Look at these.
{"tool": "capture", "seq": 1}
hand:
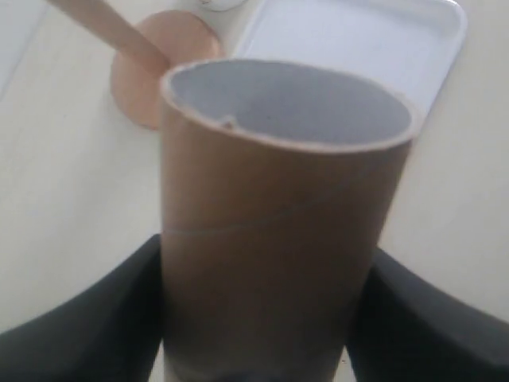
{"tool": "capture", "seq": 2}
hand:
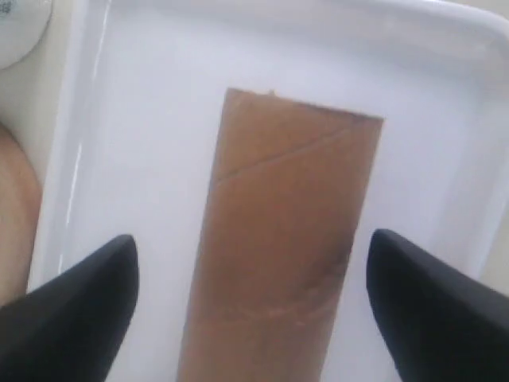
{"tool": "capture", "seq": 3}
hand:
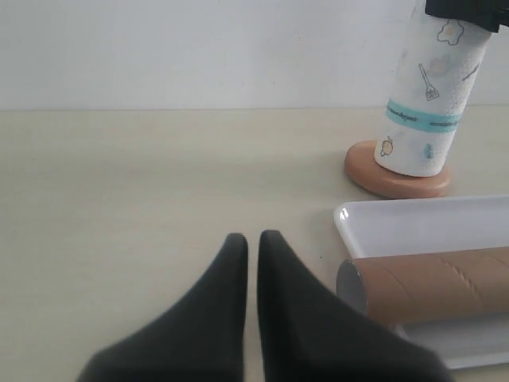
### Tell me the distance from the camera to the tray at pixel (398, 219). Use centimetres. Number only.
44

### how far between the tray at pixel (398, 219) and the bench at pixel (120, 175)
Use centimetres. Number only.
34

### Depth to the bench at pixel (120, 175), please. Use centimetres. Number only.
49

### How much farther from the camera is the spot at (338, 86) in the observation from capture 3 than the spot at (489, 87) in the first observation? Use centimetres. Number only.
35

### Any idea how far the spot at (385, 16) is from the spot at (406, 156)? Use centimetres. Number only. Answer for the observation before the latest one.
6

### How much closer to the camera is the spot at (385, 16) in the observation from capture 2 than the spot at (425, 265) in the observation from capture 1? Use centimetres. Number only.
17

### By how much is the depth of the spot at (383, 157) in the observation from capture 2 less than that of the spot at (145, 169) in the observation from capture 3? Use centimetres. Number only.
34

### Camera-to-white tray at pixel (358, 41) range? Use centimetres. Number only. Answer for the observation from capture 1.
37

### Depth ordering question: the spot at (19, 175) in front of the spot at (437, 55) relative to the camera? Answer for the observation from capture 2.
Nope.

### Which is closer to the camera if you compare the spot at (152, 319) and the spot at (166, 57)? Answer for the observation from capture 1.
spot at (152, 319)

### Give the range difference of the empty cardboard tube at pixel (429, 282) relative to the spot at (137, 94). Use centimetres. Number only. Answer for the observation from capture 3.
-35

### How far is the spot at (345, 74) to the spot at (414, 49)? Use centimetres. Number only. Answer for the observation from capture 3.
28

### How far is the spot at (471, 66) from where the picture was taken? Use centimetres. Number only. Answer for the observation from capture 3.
39

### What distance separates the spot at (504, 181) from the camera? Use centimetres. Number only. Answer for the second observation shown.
16

